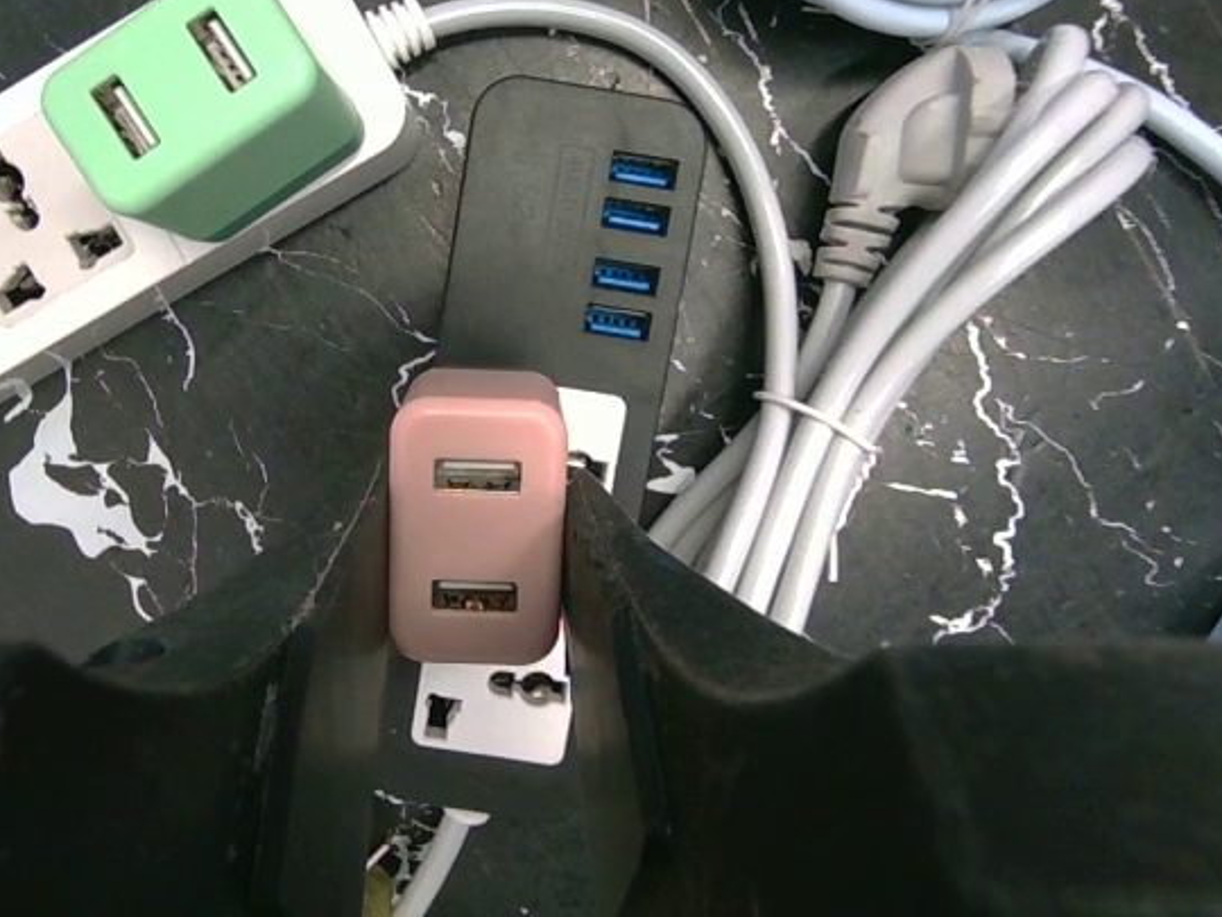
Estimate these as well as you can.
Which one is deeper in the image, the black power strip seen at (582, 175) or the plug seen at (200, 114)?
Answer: The black power strip
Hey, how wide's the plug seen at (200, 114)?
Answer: 3.9 cm
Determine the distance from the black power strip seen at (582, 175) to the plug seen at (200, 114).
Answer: 7.7 cm
